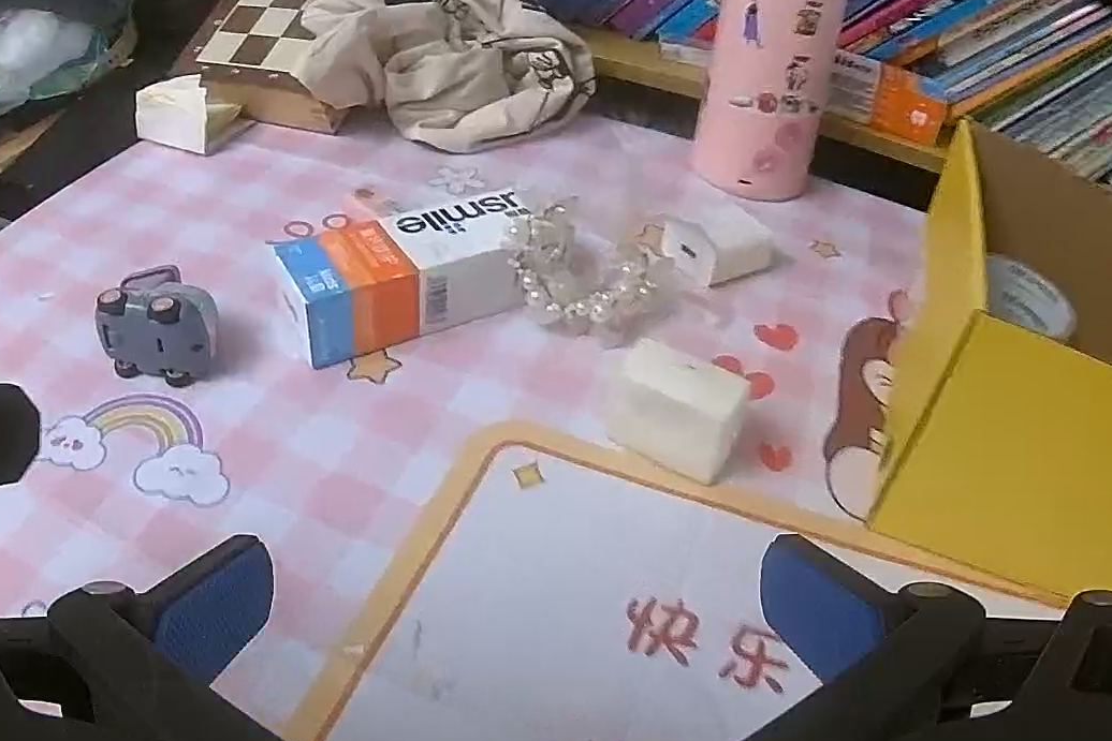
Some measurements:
- For the white block at (674, 406), is its width over 10 cm? (yes/no)
- no
- Does the pink cylinder at (781, 4) or the yellow cardboard box at (1037, 460) sit farther from the camera? Use a full sentence.
- Of the pink cylinder at (781, 4) and the yellow cardboard box at (1037, 460), the camera is farther from the pink cylinder.
- Guess how far the white block at (674, 406) is from the lens. Use a full sentence.
- The white block at (674, 406) lies at roughly 31.8 cm from the camera.
